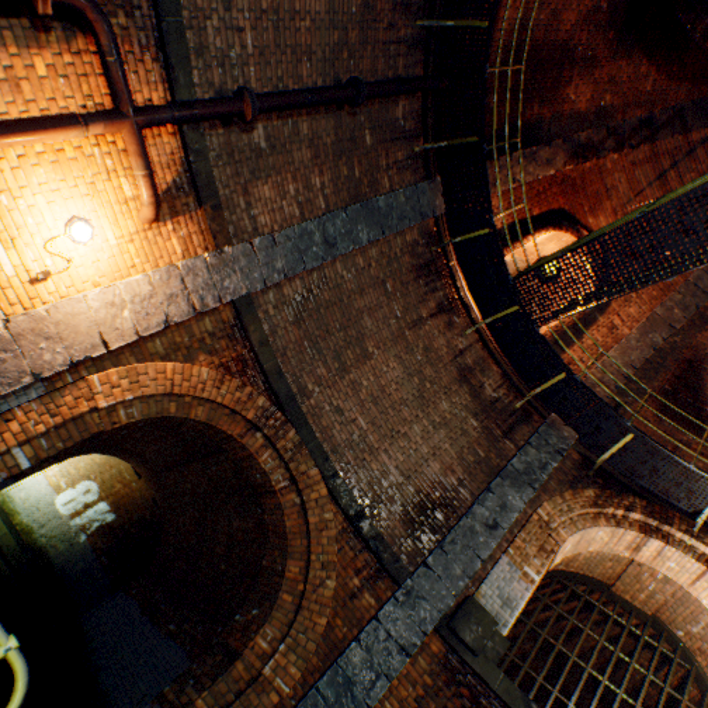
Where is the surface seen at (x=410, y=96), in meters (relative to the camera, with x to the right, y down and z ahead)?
(0.98, -4.53, 8.36)

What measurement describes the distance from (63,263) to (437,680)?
274 inches

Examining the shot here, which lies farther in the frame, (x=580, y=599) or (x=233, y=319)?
(x=580, y=599)

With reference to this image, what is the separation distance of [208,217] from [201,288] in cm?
93

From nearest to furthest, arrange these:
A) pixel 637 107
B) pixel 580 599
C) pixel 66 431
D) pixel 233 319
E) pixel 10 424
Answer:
pixel 10 424 → pixel 66 431 → pixel 233 319 → pixel 580 599 → pixel 637 107

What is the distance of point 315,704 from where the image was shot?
16.7ft

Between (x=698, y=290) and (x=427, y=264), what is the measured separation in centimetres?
703

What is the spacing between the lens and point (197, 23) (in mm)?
5240

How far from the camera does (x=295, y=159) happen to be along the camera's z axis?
6824 millimetres

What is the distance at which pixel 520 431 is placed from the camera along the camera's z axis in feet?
30.0

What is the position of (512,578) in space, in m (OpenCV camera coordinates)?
(2.48, 3.55, 6.98)

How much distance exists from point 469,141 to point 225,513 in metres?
9.25

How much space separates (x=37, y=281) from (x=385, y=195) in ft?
18.3

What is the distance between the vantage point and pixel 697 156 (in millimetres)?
11461

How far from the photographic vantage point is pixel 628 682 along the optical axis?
1063 cm

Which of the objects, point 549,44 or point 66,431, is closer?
point 66,431

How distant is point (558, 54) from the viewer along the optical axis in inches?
402

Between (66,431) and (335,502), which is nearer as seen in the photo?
(66,431)

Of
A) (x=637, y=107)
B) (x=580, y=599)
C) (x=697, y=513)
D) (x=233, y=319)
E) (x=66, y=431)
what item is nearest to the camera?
(x=66, y=431)

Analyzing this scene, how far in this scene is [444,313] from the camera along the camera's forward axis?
30.8 ft

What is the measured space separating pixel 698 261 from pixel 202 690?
8869mm

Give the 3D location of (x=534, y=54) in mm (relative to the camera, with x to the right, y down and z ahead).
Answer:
(3696, -6146, 9939)

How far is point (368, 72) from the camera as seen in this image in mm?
7443
